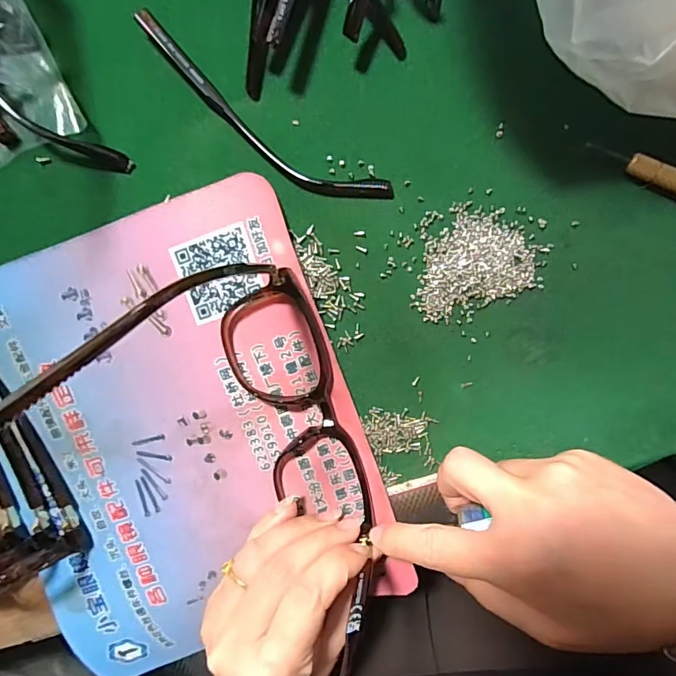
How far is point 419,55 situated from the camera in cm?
21.7

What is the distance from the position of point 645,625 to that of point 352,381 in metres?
0.156

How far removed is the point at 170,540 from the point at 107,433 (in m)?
0.067

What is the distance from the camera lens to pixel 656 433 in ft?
0.717

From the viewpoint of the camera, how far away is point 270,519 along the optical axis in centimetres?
22.4

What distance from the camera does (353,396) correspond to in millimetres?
232

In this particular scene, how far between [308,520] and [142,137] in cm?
20.4

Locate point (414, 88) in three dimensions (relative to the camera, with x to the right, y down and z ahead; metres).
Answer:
(0.036, -0.115, 0.219)

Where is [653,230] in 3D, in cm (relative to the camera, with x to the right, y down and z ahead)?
(15.1, -5.1, 21.0)

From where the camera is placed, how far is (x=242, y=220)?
22.8 cm

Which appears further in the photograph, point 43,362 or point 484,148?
point 43,362

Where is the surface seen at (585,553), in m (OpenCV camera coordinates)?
(0.092, 0.080, 0.156)

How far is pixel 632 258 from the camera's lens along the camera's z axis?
21.3 centimetres

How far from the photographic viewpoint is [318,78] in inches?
8.81

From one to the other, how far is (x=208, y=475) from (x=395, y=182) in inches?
7.00

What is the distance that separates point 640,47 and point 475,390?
0.148m

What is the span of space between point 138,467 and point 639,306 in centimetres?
27.1

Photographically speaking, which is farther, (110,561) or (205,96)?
(110,561)

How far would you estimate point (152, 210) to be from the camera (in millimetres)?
233

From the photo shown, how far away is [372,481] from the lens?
0.755 ft
